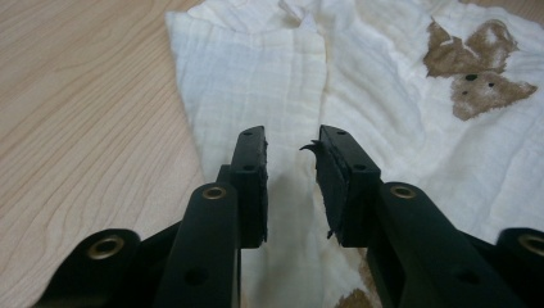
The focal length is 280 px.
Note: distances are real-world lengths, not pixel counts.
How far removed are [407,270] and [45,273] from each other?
0.14 m

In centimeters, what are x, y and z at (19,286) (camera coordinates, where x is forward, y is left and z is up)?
(11.9, 10.8, -5.7)

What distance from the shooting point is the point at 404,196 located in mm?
72

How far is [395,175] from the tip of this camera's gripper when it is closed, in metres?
0.05

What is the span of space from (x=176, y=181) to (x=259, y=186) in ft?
0.23

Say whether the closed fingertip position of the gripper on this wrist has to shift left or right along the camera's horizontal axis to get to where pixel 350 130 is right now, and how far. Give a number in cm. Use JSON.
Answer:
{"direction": "right", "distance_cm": 2.9}

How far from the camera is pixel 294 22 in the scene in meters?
0.17

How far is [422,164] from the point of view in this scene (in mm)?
129

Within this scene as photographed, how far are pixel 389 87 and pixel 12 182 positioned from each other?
0.639 feet

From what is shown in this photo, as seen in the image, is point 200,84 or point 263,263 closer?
point 263,263

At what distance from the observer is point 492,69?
15.4cm

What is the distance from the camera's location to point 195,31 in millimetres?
168

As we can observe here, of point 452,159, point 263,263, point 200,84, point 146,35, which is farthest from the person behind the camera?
point 146,35

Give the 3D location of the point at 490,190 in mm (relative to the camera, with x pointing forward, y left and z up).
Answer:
(118, -94, -16)

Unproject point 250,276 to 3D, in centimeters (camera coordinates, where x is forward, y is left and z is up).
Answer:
(10.3, 0.8, -4.5)

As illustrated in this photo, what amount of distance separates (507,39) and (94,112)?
0.798ft

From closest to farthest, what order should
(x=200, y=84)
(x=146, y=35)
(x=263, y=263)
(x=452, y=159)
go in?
(x=263, y=263), (x=452, y=159), (x=200, y=84), (x=146, y=35)

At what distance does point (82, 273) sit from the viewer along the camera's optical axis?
0.173ft

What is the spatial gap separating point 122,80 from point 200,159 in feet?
0.24

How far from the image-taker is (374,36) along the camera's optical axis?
16.2 cm

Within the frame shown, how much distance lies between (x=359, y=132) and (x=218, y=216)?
0.09m

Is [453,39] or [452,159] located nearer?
[452,159]

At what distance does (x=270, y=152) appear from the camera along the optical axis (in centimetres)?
12.9

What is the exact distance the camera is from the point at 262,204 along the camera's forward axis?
82mm

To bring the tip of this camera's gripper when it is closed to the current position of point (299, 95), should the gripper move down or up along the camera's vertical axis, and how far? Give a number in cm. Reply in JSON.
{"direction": "up", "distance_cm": 3.3}

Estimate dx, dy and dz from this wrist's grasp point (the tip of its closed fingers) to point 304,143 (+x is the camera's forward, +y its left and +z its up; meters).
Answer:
(0.021, -0.006, 0.007)

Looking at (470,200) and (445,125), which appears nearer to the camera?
(470,200)
